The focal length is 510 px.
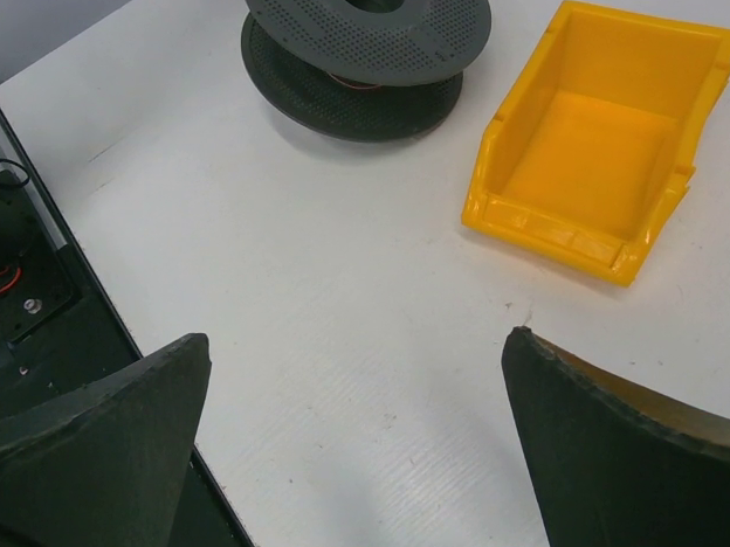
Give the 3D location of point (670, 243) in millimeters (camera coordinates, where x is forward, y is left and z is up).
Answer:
(360, -218, 21)

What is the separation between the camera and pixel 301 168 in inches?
17.73

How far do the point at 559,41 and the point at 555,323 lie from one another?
207 millimetres

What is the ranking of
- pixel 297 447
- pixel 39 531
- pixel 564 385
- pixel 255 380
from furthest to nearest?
pixel 255 380 > pixel 297 447 > pixel 564 385 > pixel 39 531

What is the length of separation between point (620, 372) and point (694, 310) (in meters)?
0.068

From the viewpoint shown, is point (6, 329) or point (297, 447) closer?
point (297, 447)

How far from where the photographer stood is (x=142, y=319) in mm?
410

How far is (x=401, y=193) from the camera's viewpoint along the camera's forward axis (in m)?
0.419

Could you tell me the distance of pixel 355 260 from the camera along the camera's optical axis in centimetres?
39.8

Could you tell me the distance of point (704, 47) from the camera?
342mm

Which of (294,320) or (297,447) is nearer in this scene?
(297,447)

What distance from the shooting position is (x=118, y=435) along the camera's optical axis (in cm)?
9.1

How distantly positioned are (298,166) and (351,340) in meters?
0.174

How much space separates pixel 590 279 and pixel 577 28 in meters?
0.188

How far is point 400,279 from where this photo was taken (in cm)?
38.4

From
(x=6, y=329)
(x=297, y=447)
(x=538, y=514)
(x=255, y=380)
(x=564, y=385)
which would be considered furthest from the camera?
(x=6, y=329)

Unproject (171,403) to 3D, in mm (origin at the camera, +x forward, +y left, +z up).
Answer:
(116, 45, -30)

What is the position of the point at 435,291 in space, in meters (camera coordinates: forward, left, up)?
(0.375, -0.052, -0.013)

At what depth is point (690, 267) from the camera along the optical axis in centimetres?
34.9

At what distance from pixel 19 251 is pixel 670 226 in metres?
0.541

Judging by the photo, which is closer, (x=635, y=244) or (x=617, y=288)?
(x=635, y=244)

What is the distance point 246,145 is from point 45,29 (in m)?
0.377

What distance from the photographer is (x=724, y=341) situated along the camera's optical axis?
1.061 ft
